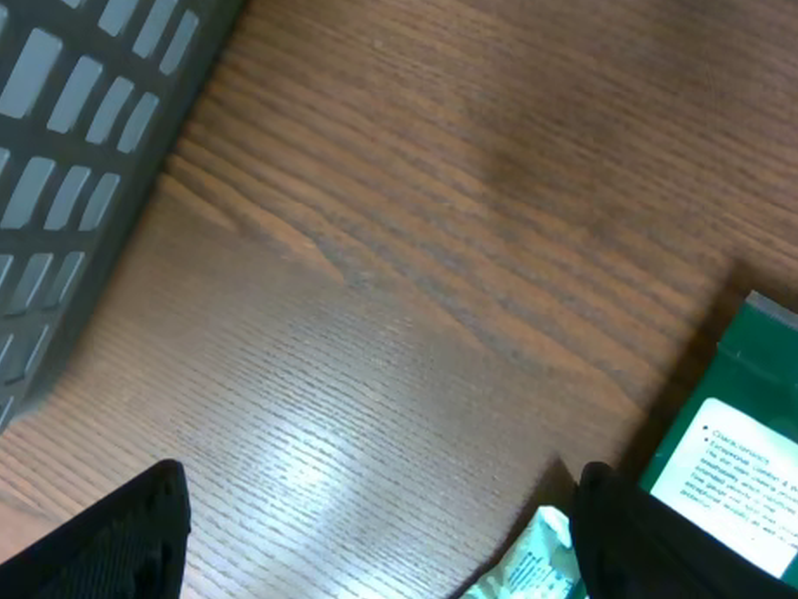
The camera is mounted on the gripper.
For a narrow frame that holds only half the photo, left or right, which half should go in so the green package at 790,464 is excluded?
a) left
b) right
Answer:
a) left
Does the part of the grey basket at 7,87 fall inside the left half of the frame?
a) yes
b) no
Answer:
a) yes
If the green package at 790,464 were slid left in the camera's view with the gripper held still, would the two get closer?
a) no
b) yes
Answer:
b) yes
